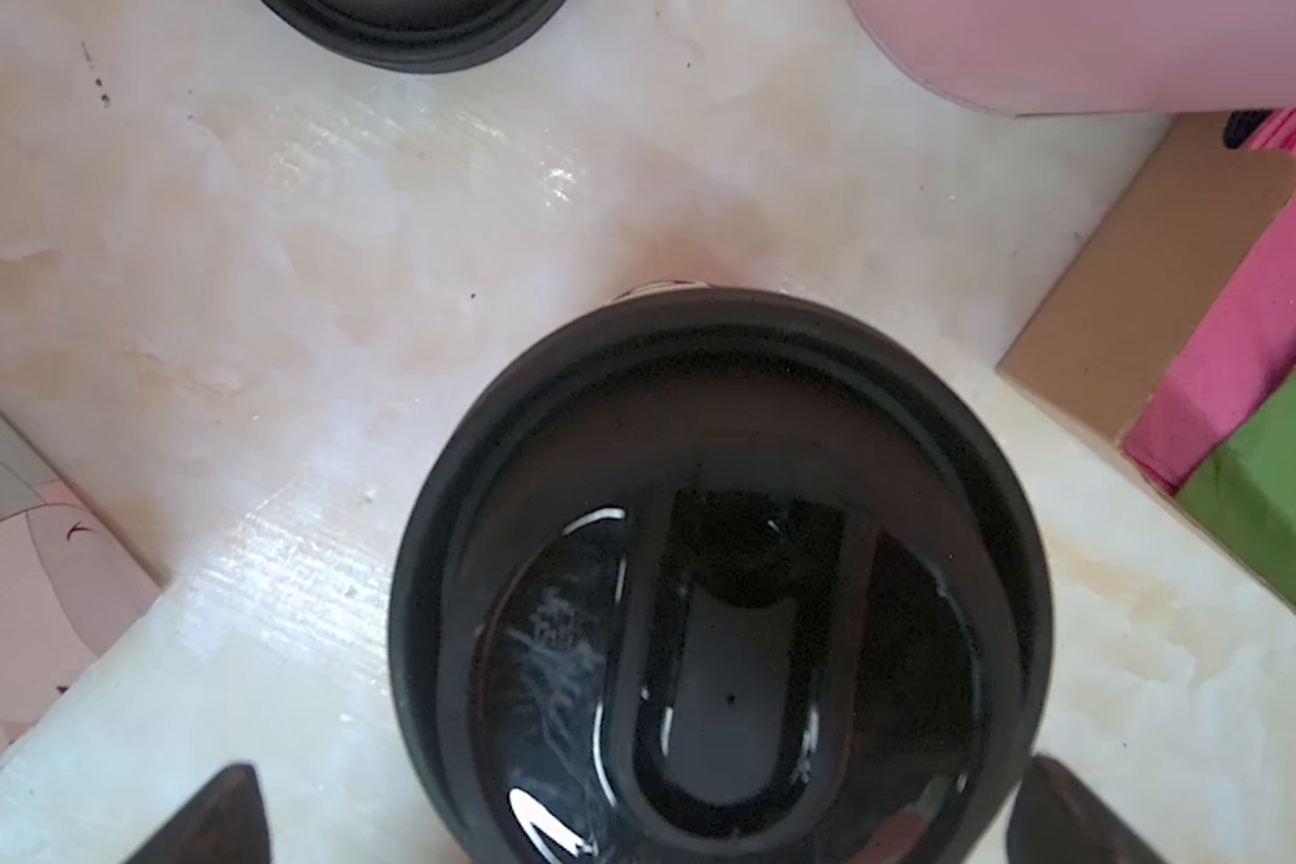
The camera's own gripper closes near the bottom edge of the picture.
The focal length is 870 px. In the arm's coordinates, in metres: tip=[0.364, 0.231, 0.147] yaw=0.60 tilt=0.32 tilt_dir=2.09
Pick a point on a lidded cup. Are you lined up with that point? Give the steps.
Lidded cup: at (718, 635)
Where the gripper would land: (632, 762)
Offset right in the image ≈ 0.010 m
Offset up in the image ≈ 0.015 m
Image right, in the arm's axes = (cos(yaw), sin(yaw)) = (cos(0.60), sin(0.60)) = (0.825, 0.565)
Image up, in the arm's axes = (-sin(yaw), cos(yaw)) = (-0.565, 0.825)
Move = offset right * image right + offset up * image up = 0.010 * (0.825, 0.565) + 0.015 * (-0.565, 0.825) = (0.000, 0.018) m
New position = tip + move = (0.364, 0.231) + (0.000, 0.018) = (0.364, 0.249) m
Distance to move = sqrt(0.000^2 + 0.018^2) = 0.018 m
Lined up (within 0.02 m)? 0.018 < 0.02, so yes
